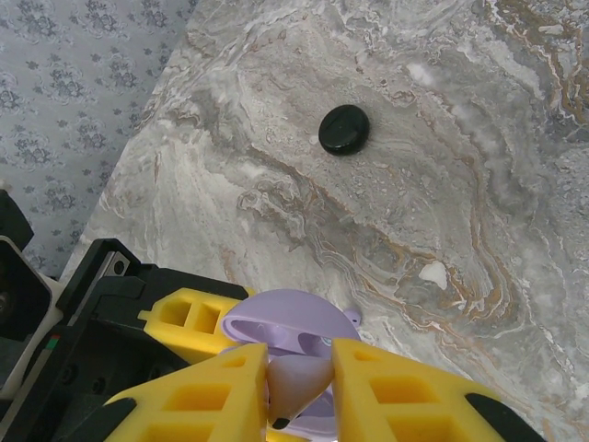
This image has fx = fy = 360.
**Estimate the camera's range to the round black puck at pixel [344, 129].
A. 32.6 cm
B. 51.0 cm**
A.

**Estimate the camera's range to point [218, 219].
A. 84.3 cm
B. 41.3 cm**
B.

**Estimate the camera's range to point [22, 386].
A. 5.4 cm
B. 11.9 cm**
B.

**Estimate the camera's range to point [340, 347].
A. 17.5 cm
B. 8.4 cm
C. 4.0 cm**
B.

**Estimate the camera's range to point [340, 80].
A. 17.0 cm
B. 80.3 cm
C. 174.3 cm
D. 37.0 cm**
D.

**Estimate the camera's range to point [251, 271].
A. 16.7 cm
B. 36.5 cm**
B.

